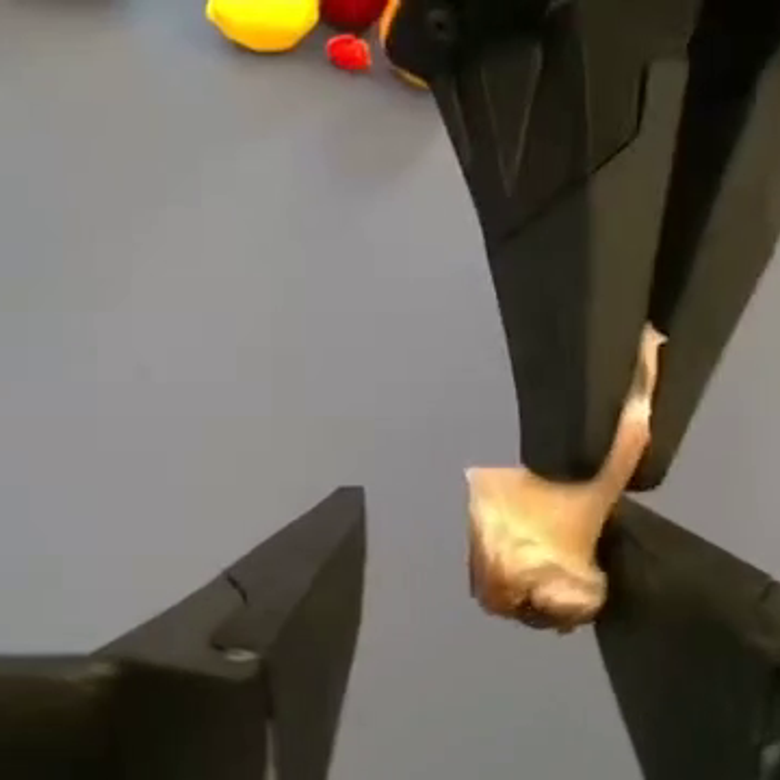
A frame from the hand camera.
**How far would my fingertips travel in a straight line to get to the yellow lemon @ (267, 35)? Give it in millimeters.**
433mm.

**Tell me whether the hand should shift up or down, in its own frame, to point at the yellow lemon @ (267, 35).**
Up.

